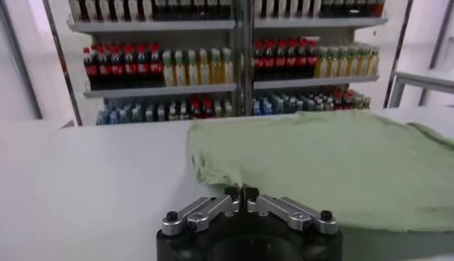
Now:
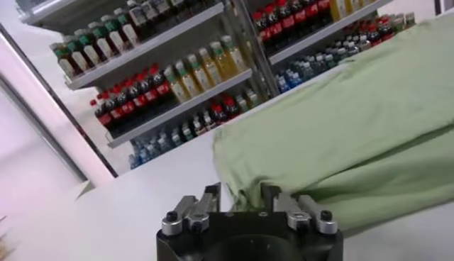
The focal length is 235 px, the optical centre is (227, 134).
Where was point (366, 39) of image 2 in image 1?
[331, 102]
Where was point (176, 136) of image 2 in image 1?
[150, 112]
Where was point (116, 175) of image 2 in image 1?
[81, 124]
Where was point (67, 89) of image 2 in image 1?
[67, 27]
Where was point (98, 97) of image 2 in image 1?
[92, 47]
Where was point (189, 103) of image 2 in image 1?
[173, 89]
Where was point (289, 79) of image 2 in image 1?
[262, 106]
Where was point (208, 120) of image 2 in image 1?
[183, 110]
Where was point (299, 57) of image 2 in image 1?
[278, 92]
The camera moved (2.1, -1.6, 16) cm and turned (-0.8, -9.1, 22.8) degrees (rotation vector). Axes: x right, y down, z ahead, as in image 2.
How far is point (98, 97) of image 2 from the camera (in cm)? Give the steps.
Match in image 1: (92, 47)
Lens distortion: small
Corrected for the turn = (92, 47) rotated by (0.8, 9.1, -22.8) degrees = (115, 98)
Shift in x = 115 - 98 = 17 px
Pixels from centre = 115 - 227 = -112 px
Depth = (focal length × move right - pixels from centre × move ahead) / shift = (235 × 2.1 - (-112) × 16) / 17 = (493.5 - (-1792)) / 17 = 2285.5 / 17 = 134.4 cm
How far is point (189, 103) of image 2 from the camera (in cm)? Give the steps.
Match in image 1: (173, 89)
Lens distortion: small
Corrected for the turn = (173, 89) rotated by (0.8, 9.1, -22.8) degrees = (197, 104)
Shift in x = 197 - 189 = 8 px, too small to triangulate
Estimated depth ≈ 127.3 cm
